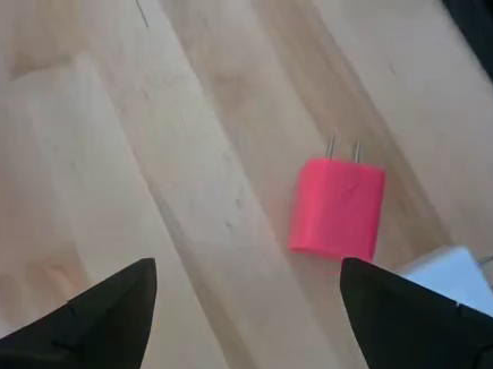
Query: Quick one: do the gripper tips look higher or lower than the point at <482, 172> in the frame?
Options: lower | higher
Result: lower
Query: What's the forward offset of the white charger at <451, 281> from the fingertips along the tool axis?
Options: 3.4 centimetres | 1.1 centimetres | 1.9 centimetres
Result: 3.4 centimetres
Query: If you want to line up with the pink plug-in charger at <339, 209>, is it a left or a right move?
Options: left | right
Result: right
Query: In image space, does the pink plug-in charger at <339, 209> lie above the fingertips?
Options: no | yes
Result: yes
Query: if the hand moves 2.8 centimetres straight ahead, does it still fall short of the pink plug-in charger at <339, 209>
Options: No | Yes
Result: Yes
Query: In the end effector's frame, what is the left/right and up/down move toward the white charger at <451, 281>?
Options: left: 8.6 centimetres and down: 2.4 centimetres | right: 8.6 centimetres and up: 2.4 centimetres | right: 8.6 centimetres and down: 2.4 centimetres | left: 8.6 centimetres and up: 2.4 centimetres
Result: right: 8.6 centimetres and down: 2.4 centimetres
